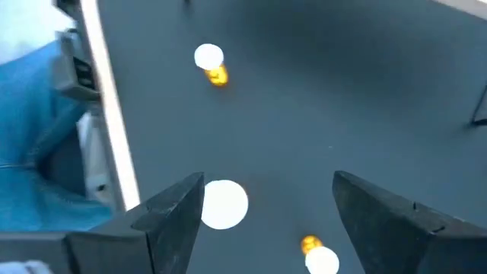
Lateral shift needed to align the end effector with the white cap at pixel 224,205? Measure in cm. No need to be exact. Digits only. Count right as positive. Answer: -3
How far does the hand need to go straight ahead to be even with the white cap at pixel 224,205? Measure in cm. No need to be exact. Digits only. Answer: 10
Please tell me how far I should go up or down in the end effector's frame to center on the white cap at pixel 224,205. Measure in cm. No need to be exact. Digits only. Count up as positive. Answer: -9
